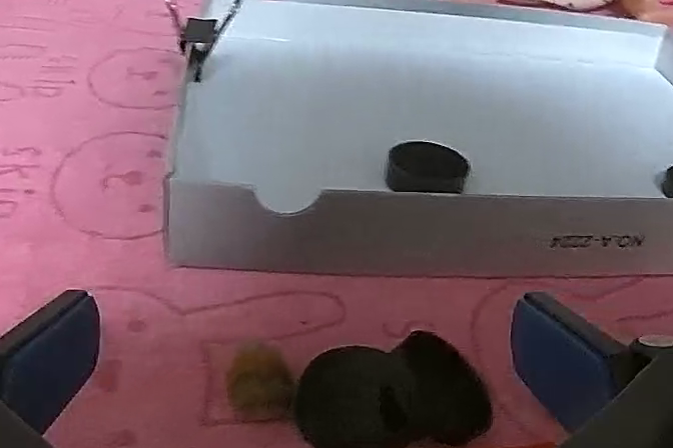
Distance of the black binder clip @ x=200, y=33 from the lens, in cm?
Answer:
34.5 cm
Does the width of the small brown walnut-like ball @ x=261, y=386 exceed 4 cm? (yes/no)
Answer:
no
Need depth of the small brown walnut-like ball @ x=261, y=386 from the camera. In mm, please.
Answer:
184 mm
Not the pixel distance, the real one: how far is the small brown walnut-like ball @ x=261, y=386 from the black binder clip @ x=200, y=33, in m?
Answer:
0.198 m
